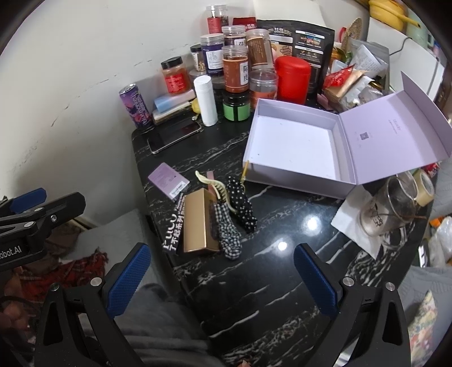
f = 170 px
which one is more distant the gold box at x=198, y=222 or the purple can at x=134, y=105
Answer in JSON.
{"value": "purple can"}

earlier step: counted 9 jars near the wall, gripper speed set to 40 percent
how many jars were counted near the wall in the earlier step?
9 jars

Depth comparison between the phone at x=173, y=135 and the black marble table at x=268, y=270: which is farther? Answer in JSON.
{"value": "phone"}

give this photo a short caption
cluttered dark table with an open box

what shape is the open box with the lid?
rectangular

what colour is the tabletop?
black

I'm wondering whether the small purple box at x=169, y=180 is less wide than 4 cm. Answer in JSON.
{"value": false}

